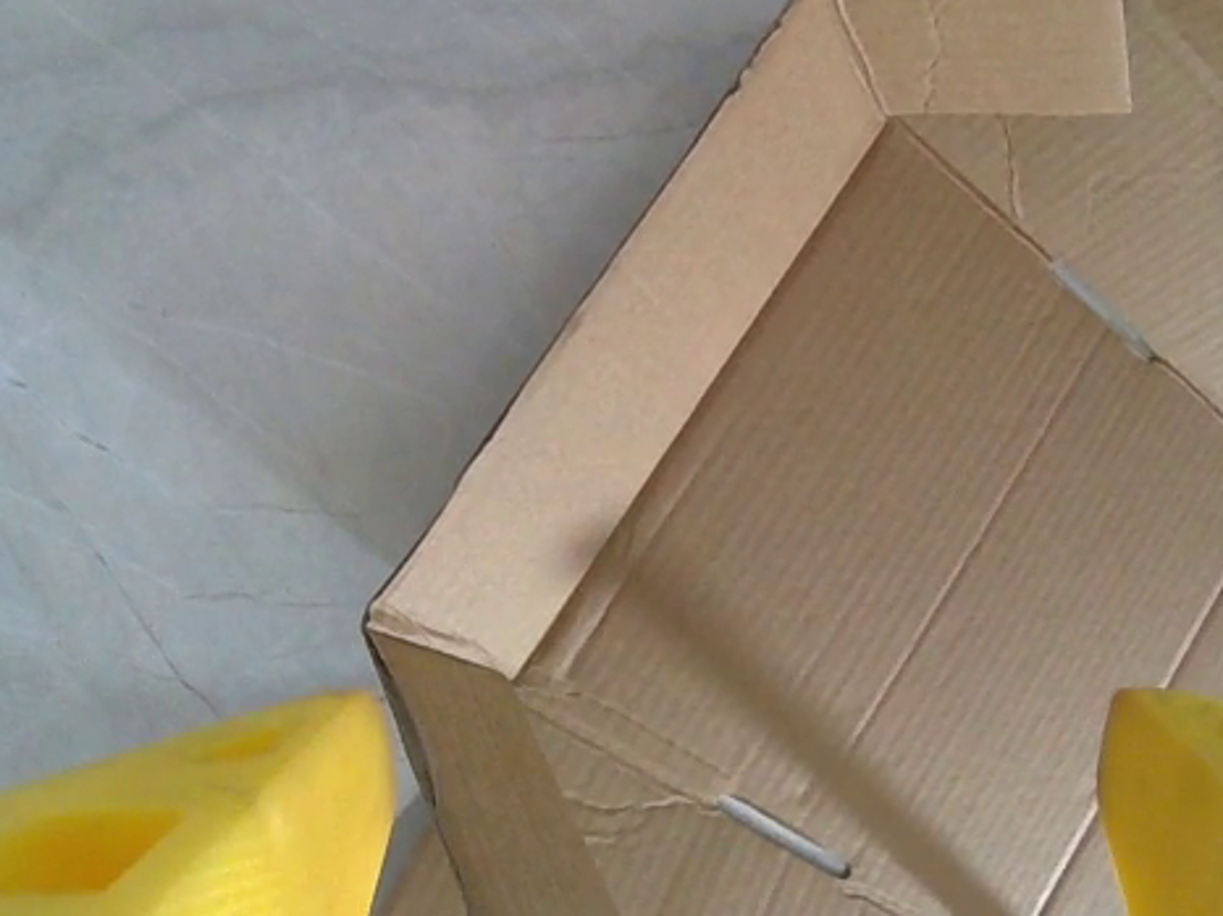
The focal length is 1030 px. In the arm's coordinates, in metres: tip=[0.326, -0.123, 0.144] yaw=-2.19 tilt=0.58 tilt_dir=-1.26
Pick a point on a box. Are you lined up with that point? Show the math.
Box: pixel (917, 431)
Spot straight below the gripper: (525, 543)
Offset right in the image ≈ 0.091 m
Offset up in the image ≈ 0.018 m
Image right, in the arm's axes = (cos(yaw), sin(yaw)) = (cos(-2.19), sin(-2.19)) = (-0.580, -0.814)
Image up, in the arm's axes = (-sin(yaw), cos(yaw)) = (0.814, -0.580)
Move = offset right * image right + offset up * image up = 0.091 * (-0.580, -0.814) + 0.018 * (0.814, -0.580) = (-0.038, -0.085) m
Target = tip + move = (0.326, -0.123) + (-0.038, -0.085) = (0.288, -0.208) m
Length of the move = sqrt((-0.038)^2 + (-0.085)^2) = 0.093 m
Lined up (within 0.02 m)? 0.093 >= 0.02, so no
